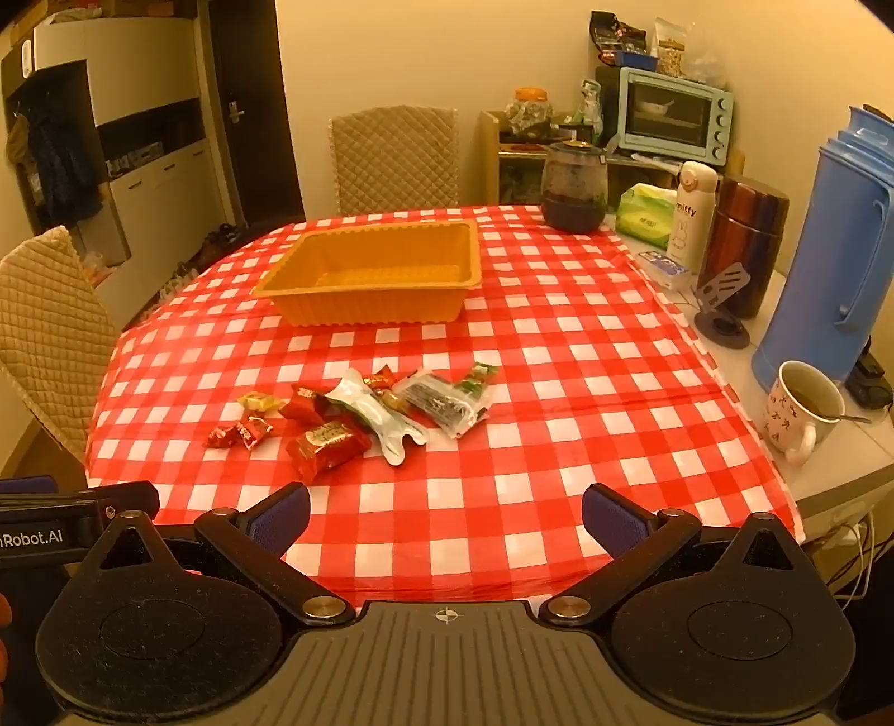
A person stands in front of the camera, facing it. Which of their hands, left or right, is nearer to the white mug?
left

In a mirror-image copy of this photo, is the red wrapper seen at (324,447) to the right or left of the white mug?
right

Which side of the frame, left or right, is free of the red checked cloth seen at (607,391)?
left

